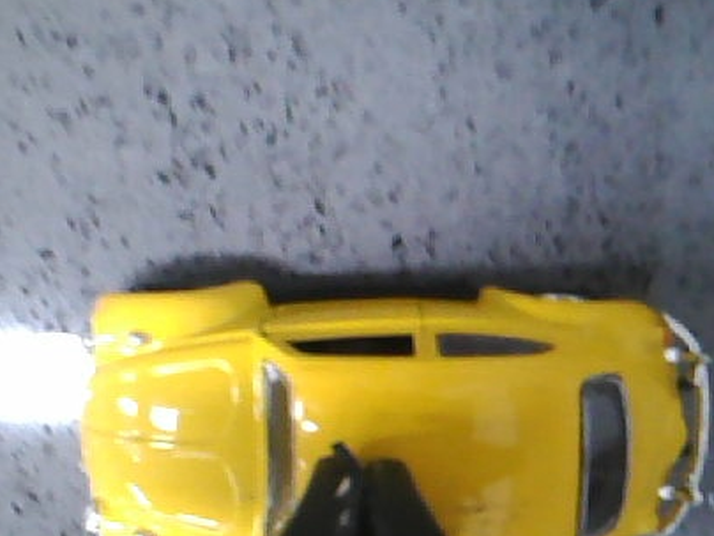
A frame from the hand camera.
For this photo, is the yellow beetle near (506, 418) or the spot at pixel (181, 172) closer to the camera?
the yellow beetle near (506, 418)
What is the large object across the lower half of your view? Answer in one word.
Car
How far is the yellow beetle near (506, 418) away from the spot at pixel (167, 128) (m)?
about 0.079 m
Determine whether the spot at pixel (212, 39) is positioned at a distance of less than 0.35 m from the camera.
yep
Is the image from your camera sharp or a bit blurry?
A bit blurry
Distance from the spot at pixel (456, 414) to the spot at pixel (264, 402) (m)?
about 0.029 m
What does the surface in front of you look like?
It is a grey surface with dark speckles.
